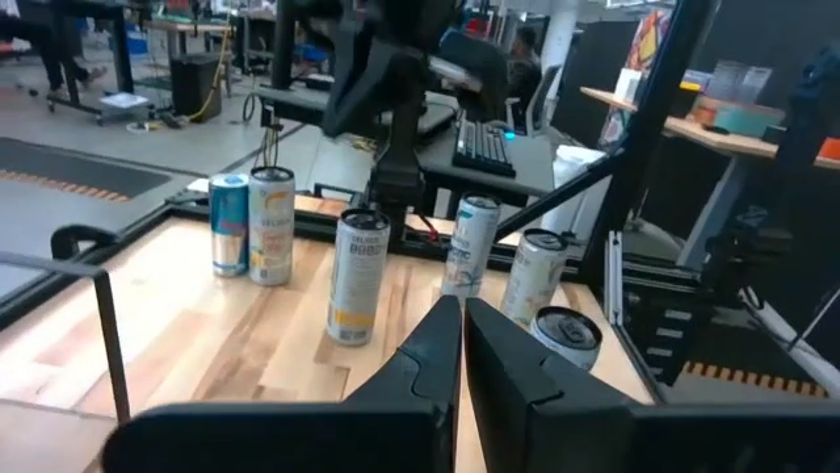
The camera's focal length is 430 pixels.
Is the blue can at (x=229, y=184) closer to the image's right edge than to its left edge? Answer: No
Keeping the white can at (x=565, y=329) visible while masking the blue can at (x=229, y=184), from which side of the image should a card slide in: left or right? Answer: Left
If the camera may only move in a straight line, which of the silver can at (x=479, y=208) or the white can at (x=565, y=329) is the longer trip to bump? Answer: The silver can
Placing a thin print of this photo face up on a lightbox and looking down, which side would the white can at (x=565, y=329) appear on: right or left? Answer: Right
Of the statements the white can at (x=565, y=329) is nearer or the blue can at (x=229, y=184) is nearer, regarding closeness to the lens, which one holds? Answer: The white can is nearer
